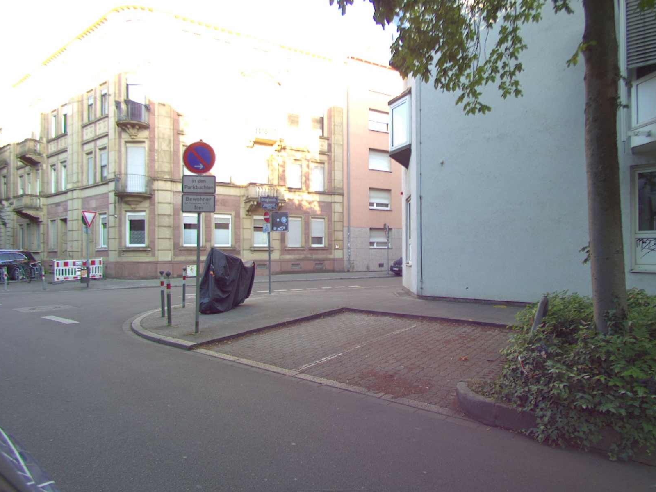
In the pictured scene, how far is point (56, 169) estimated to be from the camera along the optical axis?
26.8 meters

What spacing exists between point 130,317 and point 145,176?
1359 cm

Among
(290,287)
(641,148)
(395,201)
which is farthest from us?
(395,201)

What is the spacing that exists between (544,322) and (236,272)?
6.94m

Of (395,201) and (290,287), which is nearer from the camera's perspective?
(290,287)

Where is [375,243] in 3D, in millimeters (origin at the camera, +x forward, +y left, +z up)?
(28843, -3373, 151)

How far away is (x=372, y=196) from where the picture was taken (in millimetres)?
28786

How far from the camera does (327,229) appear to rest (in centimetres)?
2677

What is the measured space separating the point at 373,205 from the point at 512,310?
66.6 ft

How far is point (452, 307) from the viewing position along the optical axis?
9.68m

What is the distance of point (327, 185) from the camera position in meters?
26.8

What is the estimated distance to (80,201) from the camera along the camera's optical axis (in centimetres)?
2448

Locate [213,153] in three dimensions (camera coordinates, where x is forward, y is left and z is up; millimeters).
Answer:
(7391, 2053, 1621)

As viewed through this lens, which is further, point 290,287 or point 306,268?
point 306,268

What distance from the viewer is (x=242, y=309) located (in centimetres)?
1037

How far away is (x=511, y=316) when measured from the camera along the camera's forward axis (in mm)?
8252

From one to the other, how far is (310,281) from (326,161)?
833cm

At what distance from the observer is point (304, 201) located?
85.2 ft

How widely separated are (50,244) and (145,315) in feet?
73.6

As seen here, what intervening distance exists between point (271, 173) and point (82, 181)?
1099 centimetres

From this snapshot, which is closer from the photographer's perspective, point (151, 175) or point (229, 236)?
point (151, 175)

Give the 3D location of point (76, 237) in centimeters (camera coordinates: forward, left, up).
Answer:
(2446, 1484, 50)

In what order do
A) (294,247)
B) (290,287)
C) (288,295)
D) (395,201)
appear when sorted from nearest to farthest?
(288,295), (290,287), (294,247), (395,201)
